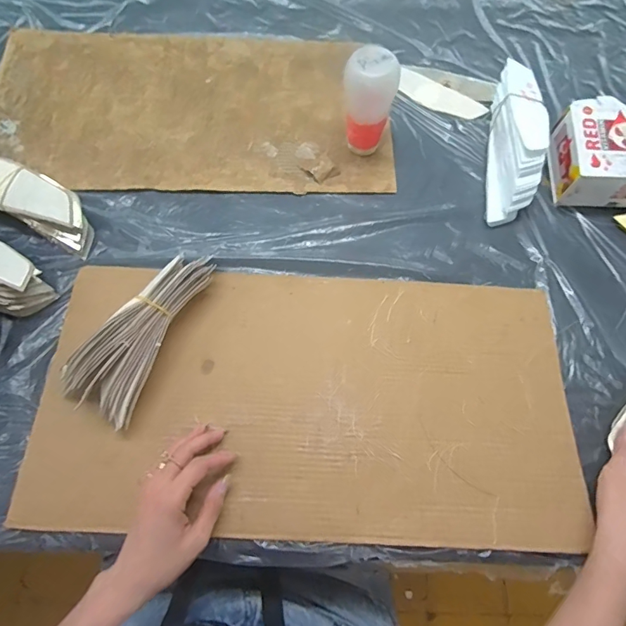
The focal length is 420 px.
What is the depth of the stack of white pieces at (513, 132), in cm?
55.7
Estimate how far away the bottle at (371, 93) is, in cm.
54.3
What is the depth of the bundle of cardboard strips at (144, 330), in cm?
46.1
